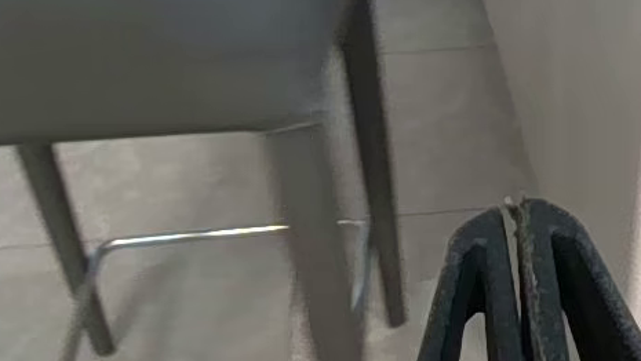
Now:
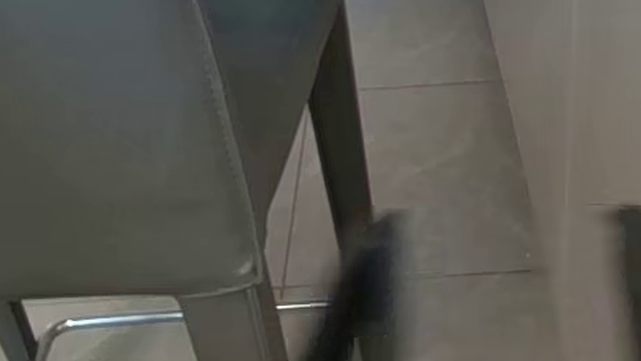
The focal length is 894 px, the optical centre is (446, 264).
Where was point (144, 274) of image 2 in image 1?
[237, 111]
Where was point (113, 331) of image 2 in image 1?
[153, 258]
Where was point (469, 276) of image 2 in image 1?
[469, 211]
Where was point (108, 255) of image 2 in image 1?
[211, 95]
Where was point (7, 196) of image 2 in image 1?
[138, 44]
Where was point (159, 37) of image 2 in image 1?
out of view
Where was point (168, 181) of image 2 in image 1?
[261, 31]
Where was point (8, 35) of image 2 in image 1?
out of view
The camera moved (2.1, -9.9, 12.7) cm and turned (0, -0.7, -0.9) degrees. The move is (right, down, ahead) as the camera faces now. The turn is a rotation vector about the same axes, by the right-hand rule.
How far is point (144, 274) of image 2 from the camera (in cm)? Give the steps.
Match in image 1: (237, 111)
Lens distortion: small
Without the rotation = (237, 111) rotated by (0, 0.7, 0.9) degrees = (251, 108)
Parallax in y = 108 − 274 = -166 px
Pixels from centre = 108 − 264 = -156 px
Depth = (focal length × move down − pixels from centre × move ahead) / parallax = (894 × (-9.9) − (-156) × 12.7) / (-166) = (-8850.6 − (-1981.2)) / (-166) = -6869.4 / (-166) = 41.4 cm
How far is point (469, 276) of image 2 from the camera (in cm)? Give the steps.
Match in image 1: (469, 211)
Lens distortion: small
Without the rotation = (469, 211) rotated by (0, 0.7, 0.9) degrees = (481, 211)
Parallax in y = 211 − 276 = -65 px
Pixels from centre = 211 − 264 = -53 px
Depth = (focal length × move down − pixels from centre × move ahead) / parallax = (894 × (-9.9) − (-53) × 12.7) / (-65) = (-8850.6 − (-673.1)) / (-65) = -8177.5 / (-65) = 125.8 cm
